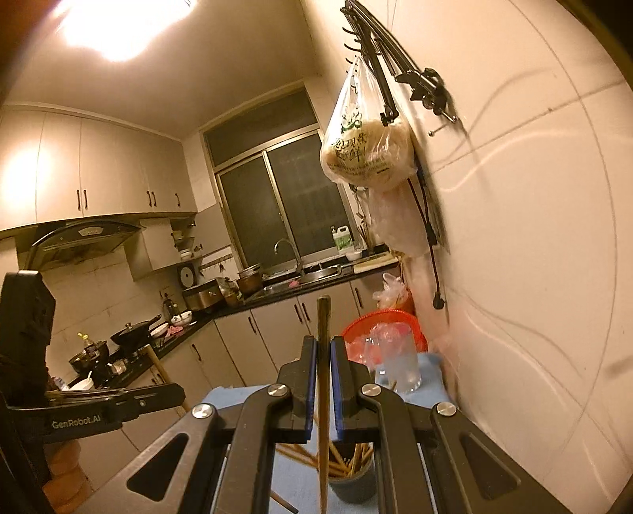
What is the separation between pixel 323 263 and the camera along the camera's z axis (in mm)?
2034

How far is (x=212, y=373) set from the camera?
153.3 cm

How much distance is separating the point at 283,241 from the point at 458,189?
6.332 ft

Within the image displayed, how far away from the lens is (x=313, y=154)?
199.7 cm

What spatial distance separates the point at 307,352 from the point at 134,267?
2075 mm

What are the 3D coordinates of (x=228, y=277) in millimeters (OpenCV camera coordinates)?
(-882, -12, 2234)

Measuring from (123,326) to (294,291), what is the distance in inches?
53.33

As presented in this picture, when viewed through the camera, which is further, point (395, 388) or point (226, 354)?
point (226, 354)

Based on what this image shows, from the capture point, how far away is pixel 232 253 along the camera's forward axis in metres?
2.190

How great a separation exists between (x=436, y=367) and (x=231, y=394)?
2.015 ft

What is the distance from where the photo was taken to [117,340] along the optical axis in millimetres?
1128

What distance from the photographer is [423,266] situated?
85.6 centimetres

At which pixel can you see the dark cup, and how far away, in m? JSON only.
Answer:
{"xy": [352, 486], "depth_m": 0.240}

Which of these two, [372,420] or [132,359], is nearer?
[372,420]

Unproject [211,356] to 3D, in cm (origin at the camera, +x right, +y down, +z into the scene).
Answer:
(-79.8, 56.2, 158.8)

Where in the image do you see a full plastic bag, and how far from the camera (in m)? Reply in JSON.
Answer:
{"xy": [364, 150], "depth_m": 0.497}

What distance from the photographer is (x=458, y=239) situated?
44.7cm

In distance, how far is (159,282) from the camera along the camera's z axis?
73.41 inches

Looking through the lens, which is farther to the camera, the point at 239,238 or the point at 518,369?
the point at 239,238
